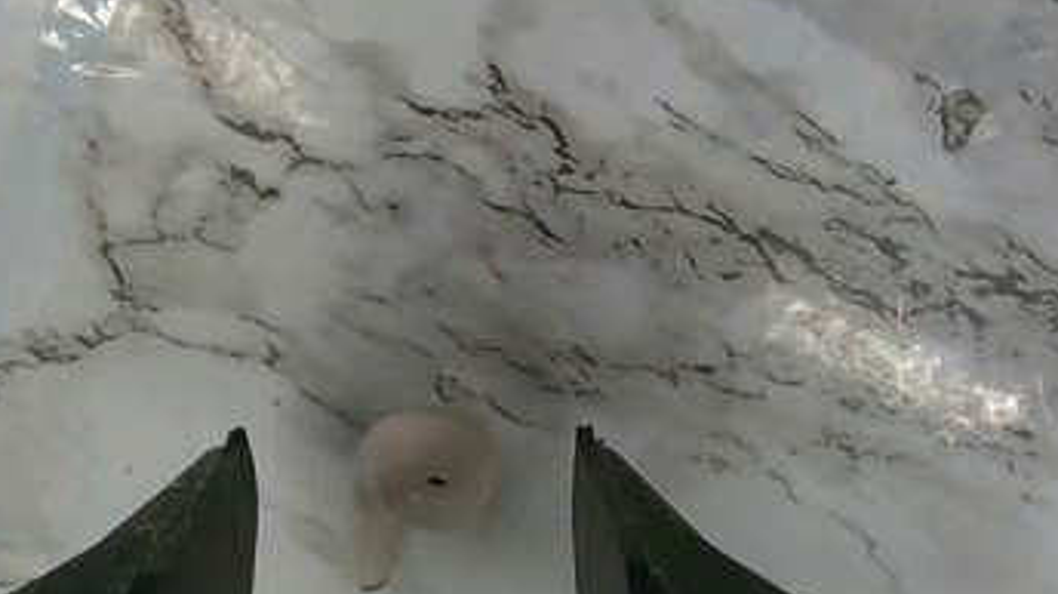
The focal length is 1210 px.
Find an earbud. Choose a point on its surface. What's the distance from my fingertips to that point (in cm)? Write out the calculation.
Where the fingertips would meet: pixel (410, 474), depth ≈ 14.9 cm
Earbud: pixel (429, 463), depth ≈ 16.4 cm
Forward = object depth − fingertip depth = 16.4 − 14.9 = 1.5 cm
Right of the fingertips ≈ 0.2 cm
Down from the fingertips ≈ 0.0 cm
Total distance = √(forward² + right² + down²) = √(1.5² + 0.2² + 0.0²) = 1.5 cm
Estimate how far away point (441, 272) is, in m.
0.153
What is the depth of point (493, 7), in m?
0.138
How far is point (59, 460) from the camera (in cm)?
17.3
